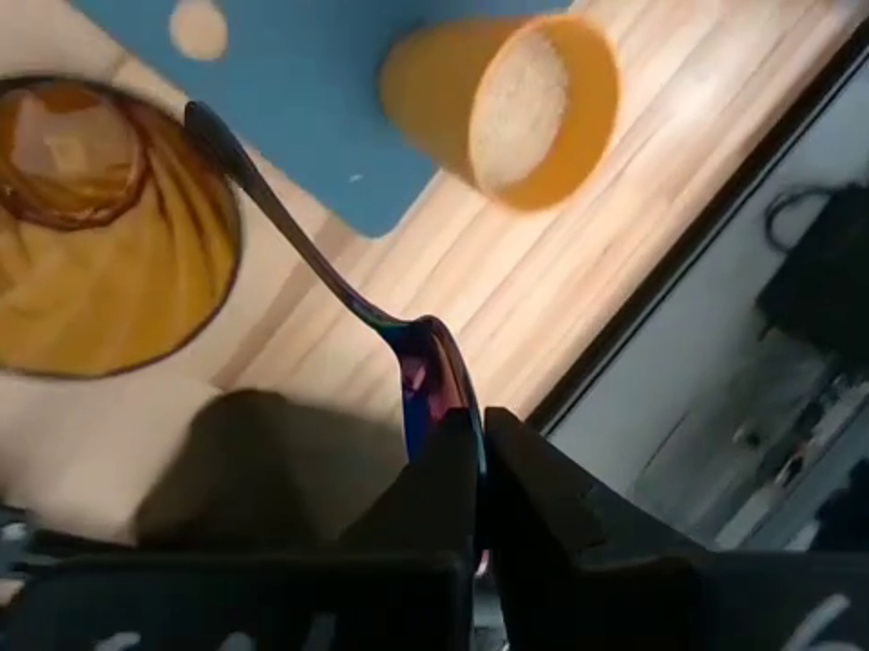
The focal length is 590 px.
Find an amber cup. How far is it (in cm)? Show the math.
Location: (42, 228)
Opposite edges: (55, 76), (55, 375)
Size in the image = 375 - 76 = 299 px
Real size ≈ 13.8 cm
Distance from the camera = focal length × real size / size in the image = 590 × 13.8 / 299 = 27.2 cm
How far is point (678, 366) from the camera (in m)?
2.272
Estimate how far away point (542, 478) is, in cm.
7.6
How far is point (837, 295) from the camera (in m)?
2.136
